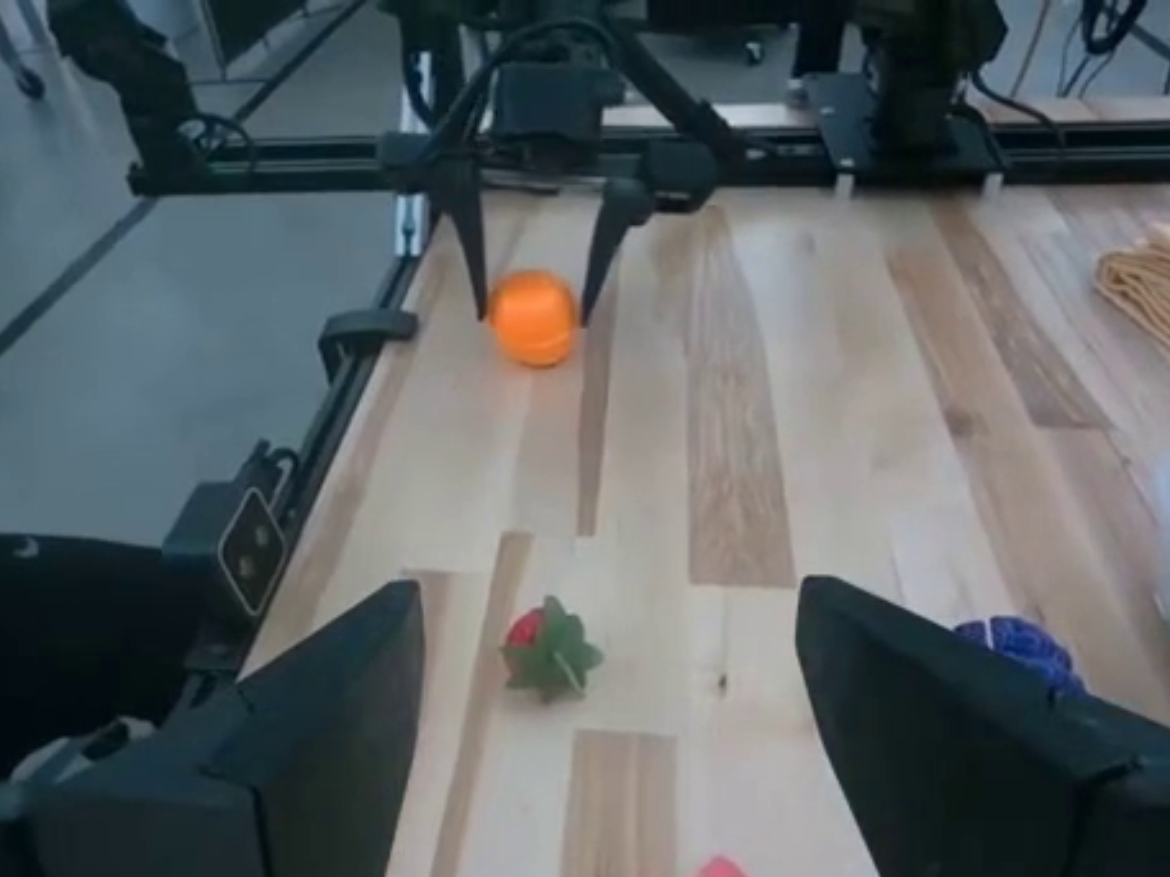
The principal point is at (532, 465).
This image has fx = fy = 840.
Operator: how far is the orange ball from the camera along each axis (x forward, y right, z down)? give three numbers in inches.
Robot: (18.6, 0.0, -3.7)
